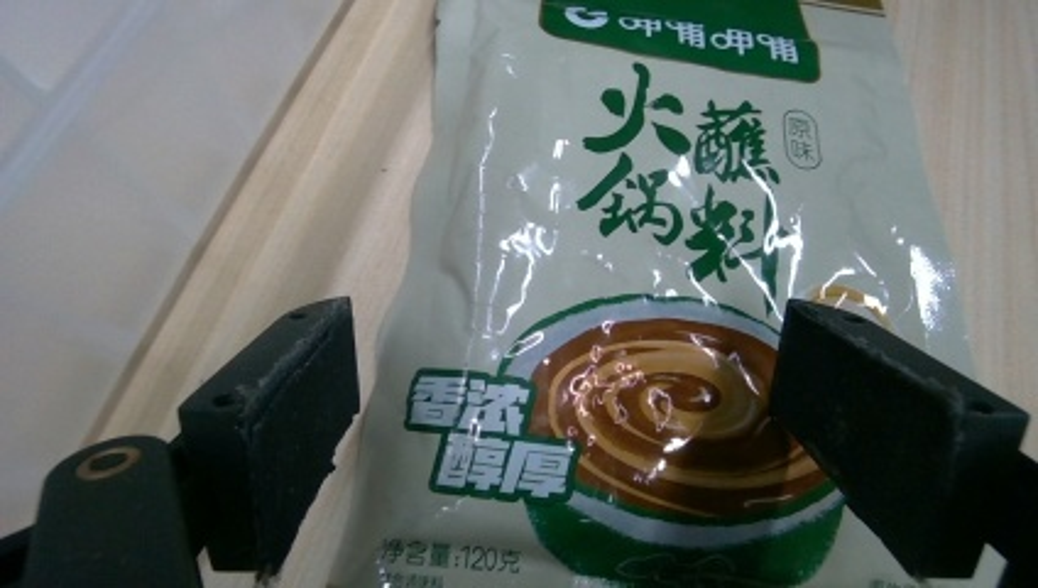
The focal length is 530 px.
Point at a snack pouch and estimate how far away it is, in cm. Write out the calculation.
Pixel: (672, 182)
Opposite edges: (400, 294), (953, 294)
Apparent size = 953 − 400 = 553 px
Actual size ≈ 12.5 cm
Distance from the camera = focal length × actual size ÷ apparent size = 530 × 12.5 ÷ 553 = 12.0 cm
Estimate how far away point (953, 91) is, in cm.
14.6
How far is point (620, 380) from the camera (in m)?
0.10
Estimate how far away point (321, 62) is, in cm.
14.1
